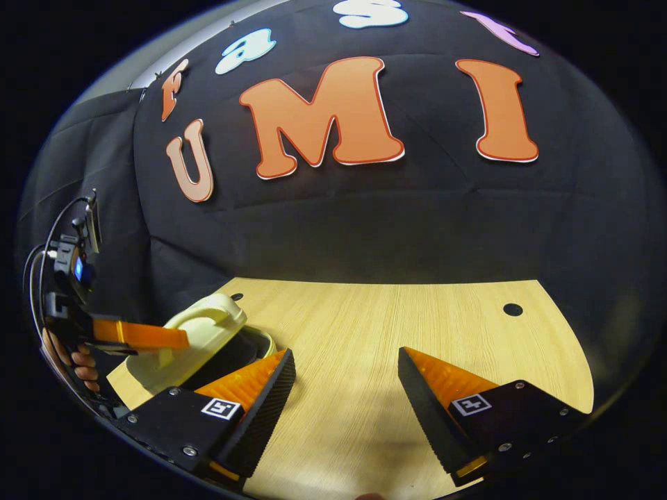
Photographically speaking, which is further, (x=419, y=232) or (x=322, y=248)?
(x=322, y=248)

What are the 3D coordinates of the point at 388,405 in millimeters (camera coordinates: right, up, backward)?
(89, -298, -278)

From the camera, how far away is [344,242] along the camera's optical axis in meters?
0.570

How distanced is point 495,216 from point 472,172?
0.414 ft

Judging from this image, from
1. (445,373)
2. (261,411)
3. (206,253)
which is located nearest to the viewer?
(261,411)

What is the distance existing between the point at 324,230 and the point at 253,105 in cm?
42.0

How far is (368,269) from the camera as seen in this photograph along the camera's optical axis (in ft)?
1.984

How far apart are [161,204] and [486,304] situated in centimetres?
116.1

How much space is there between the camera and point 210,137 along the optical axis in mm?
492

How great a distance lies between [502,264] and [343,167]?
1.593 ft

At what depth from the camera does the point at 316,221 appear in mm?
552

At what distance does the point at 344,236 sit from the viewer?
0.556 metres

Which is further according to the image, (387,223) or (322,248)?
(322,248)

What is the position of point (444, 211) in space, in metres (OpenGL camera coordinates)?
(0.241, 0.097, -0.435)

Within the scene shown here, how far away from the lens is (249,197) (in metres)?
0.566

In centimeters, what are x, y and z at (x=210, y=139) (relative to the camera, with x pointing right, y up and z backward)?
(-35.7, 36.5, -49.5)

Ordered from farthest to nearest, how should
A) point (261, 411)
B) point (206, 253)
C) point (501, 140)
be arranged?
point (206, 253), point (501, 140), point (261, 411)

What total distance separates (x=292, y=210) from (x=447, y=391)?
536 millimetres

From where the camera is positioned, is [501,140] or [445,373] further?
[501,140]

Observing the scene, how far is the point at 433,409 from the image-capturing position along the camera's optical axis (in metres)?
0.069

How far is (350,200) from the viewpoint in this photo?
489mm

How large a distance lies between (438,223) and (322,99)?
0.402 metres

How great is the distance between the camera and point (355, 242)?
1.838 ft
